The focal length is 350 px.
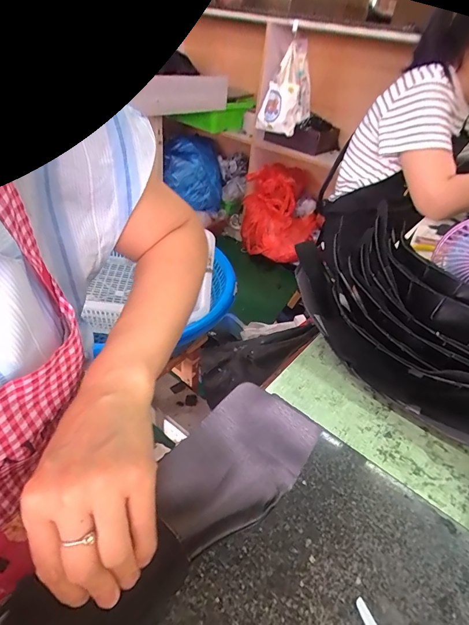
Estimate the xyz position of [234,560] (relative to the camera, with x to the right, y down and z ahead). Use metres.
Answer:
(0.000, 0.175, 0.250)

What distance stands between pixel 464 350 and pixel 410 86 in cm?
66.6

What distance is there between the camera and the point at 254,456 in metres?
0.237

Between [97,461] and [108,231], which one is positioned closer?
[97,461]

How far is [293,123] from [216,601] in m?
1.762

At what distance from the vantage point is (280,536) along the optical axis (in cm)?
26.6

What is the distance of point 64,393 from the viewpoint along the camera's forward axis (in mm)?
252

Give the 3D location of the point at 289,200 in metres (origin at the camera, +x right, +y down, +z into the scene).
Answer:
(0.305, -0.621, 1.960)

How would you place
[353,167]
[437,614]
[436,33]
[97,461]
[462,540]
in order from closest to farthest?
[97,461] → [437,614] → [462,540] → [436,33] → [353,167]

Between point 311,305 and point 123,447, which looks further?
point 311,305

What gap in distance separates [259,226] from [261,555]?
1.898 metres

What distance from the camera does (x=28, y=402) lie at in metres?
0.220

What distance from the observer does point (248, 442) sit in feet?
0.777

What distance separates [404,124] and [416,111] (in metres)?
0.037

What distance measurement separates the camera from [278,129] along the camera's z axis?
63.83 inches

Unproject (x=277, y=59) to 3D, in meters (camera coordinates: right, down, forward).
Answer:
(0.193, -1.138, 1.593)

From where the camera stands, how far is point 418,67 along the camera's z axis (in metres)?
0.786

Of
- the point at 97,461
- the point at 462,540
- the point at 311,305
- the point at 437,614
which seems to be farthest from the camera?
the point at 311,305

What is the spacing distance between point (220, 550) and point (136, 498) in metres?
0.094

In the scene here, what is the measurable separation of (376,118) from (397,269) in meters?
0.604

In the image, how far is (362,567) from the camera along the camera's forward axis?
0.256m

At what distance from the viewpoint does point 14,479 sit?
0.252 meters

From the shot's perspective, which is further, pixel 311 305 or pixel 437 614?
pixel 311 305
